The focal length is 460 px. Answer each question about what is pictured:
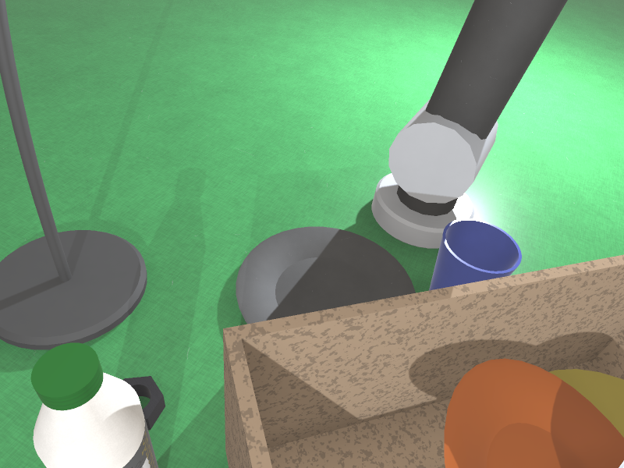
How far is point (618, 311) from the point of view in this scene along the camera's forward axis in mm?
416

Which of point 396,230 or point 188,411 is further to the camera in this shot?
point 396,230

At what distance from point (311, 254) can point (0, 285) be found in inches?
12.77

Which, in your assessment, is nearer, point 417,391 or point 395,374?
point 395,374

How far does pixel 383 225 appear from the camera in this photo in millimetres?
604

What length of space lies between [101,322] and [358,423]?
258 millimetres

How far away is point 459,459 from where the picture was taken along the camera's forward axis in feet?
0.896

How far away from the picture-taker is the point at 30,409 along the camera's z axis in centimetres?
38.5

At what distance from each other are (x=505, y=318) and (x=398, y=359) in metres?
0.089

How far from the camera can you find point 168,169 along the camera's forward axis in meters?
0.652

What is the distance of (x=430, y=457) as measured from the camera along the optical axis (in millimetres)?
393

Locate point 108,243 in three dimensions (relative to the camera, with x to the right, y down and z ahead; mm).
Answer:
(-226, 11, 510)

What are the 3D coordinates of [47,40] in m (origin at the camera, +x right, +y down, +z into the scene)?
(-0.530, -0.389, 0.919)

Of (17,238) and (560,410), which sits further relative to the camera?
(17,238)

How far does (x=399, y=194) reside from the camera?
606mm

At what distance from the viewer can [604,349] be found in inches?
18.69

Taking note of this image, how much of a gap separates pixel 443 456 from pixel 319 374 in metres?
0.160
